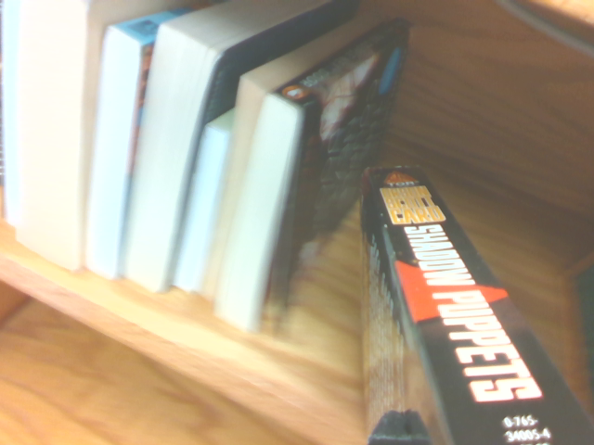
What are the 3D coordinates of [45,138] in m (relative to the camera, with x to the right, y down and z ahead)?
(-0.112, -0.035, 0.252)

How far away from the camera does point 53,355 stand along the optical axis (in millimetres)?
610

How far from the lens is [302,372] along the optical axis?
26.0 centimetres

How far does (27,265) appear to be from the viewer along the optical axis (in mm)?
277

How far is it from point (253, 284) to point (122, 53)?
11.6 centimetres

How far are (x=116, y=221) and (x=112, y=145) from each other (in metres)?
0.039

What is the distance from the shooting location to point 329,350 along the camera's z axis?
27.6cm

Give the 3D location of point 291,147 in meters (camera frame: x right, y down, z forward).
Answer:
(-0.003, -0.029, 0.233)

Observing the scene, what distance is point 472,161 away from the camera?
1.618ft

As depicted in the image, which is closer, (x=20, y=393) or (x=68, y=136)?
(x=68, y=136)

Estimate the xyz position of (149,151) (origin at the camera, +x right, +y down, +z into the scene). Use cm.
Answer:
(-6.5, -2.9, 24.8)

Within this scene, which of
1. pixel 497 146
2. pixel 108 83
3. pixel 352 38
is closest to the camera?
pixel 108 83

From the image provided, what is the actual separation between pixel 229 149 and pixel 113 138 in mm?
51

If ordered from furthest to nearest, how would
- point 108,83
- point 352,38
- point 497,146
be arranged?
point 497,146
point 352,38
point 108,83

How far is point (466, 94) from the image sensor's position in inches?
18.66

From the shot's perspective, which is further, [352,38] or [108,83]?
[352,38]

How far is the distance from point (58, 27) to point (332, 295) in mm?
184

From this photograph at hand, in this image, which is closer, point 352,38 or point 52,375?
point 352,38

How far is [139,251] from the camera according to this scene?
0.275 m

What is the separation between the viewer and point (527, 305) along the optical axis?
1.215 ft

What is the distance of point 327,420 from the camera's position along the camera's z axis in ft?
0.810

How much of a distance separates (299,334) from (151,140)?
0.384 feet
